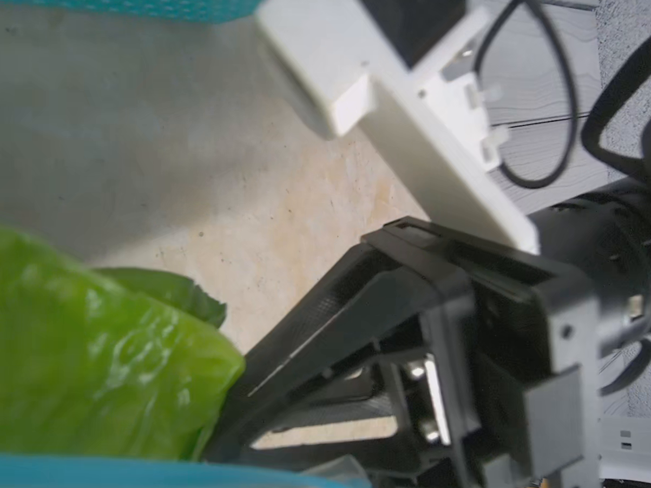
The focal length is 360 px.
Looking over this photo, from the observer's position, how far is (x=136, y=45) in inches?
8.27

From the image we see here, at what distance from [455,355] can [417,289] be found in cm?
1.9

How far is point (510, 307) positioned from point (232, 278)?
0.194 meters

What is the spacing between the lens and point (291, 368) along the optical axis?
103 mm

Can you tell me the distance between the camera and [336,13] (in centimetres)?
7.6

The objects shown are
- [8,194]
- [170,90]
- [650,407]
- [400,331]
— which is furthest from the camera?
[650,407]

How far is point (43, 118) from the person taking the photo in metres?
0.177

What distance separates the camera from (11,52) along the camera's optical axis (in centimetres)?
17.1

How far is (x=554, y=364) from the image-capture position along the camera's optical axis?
7.5cm

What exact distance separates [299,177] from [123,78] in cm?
13.1

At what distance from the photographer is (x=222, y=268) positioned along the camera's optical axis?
241 mm

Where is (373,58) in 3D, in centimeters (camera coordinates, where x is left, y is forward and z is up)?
(-1.0, 7.6, 3.5)

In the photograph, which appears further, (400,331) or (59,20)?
(59,20)

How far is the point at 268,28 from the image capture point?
77 mm

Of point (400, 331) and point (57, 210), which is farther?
point (57, 210)

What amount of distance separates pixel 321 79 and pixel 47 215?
15.8cm

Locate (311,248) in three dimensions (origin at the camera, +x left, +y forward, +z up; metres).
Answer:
(0.010, 0.307, -0.005)

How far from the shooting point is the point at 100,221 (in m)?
0.190

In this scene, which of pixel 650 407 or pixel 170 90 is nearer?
pixel 170 90

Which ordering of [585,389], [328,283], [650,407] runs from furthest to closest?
1. [650,407]
2. [328,283]
3. [585,389]

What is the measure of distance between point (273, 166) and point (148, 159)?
0.091 meters

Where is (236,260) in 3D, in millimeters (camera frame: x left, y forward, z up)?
(58, 249, -12)
